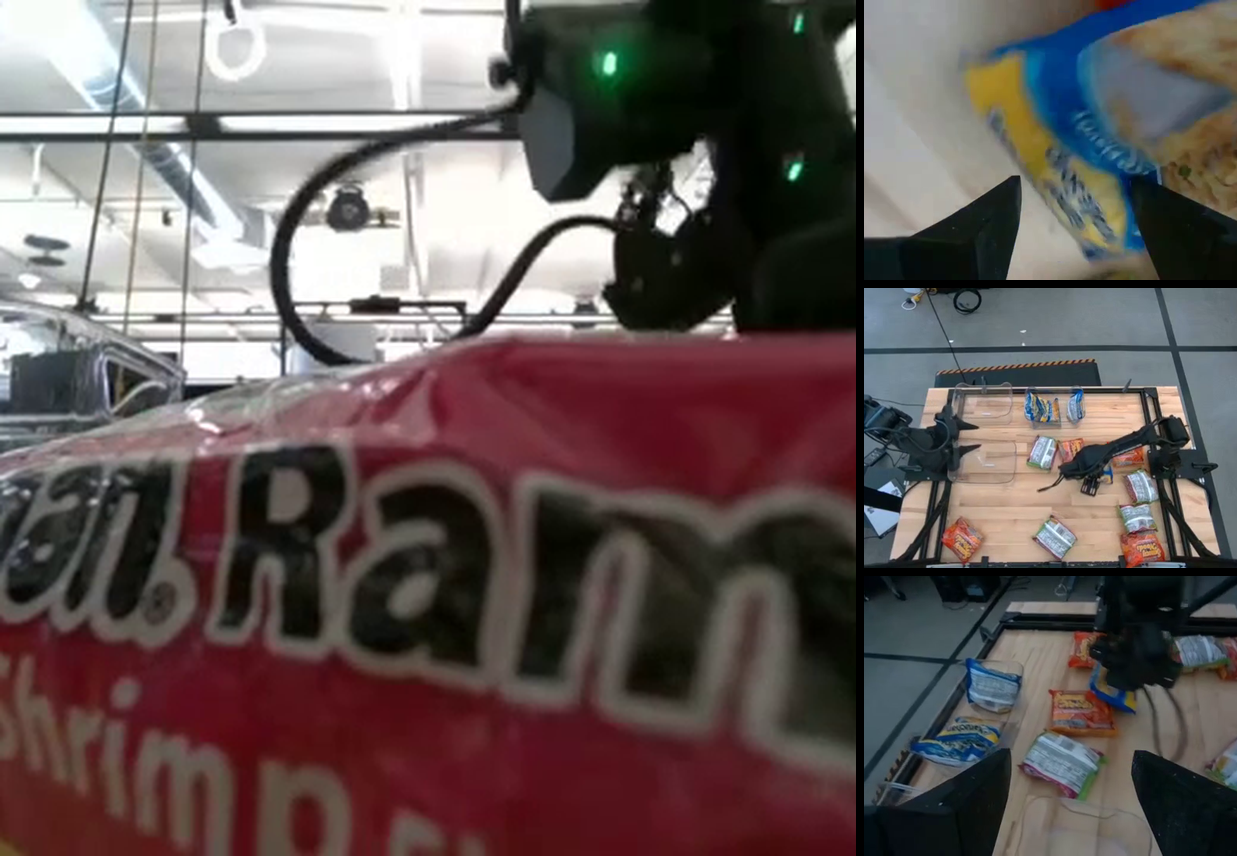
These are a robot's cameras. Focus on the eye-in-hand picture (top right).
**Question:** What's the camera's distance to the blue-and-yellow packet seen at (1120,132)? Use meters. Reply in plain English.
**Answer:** Measured from the camera, the blue-and-yellow packet seen at (1120,132) is 0.099m away.

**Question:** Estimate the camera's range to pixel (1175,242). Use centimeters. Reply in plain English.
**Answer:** Pixel (1175,242) is at a depth of 7.4cm.

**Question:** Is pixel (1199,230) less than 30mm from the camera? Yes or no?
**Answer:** no

